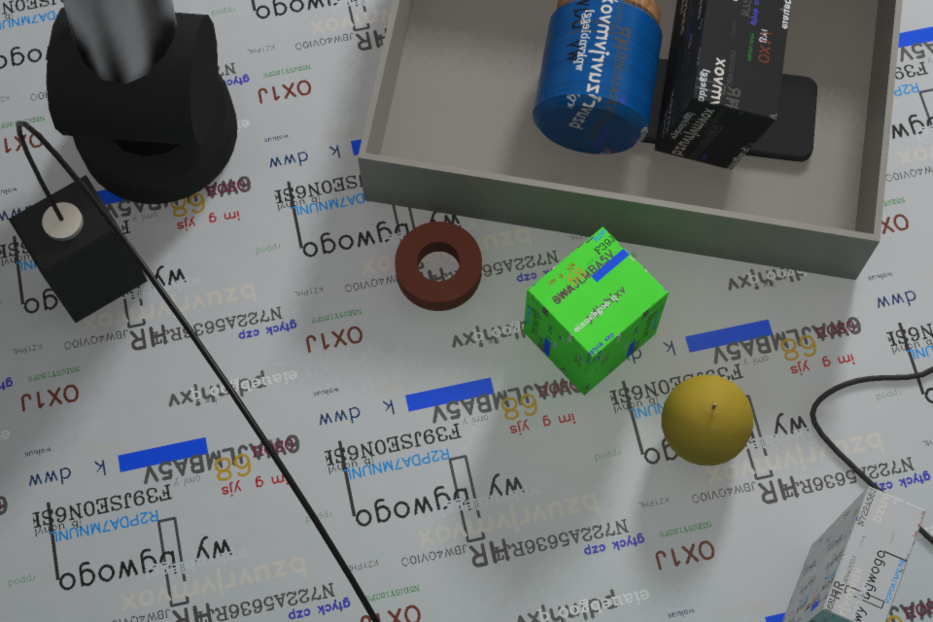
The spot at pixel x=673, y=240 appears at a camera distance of 1.18 meters.
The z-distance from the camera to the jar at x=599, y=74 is 1.15 meters.
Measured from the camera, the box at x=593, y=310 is 1.09 meters away.
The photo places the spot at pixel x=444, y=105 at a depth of 1.24 meters.
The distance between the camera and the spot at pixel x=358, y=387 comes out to 1.16 meters.
